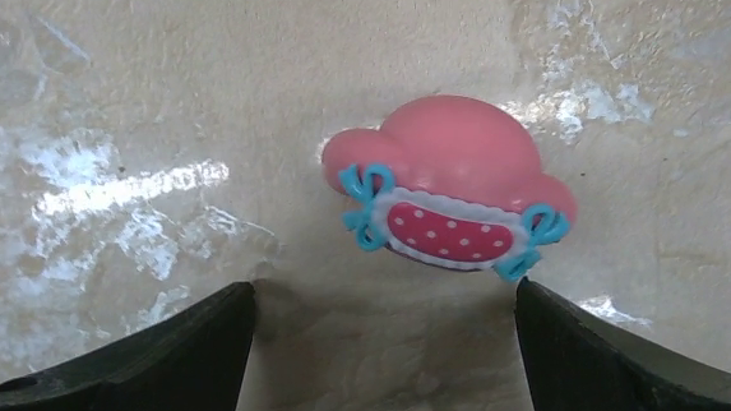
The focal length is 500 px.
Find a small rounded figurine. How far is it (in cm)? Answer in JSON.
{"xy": [450, 186], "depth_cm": 9.9}
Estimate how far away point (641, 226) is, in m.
0.154
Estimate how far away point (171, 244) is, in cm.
15.1
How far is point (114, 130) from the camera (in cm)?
14.9
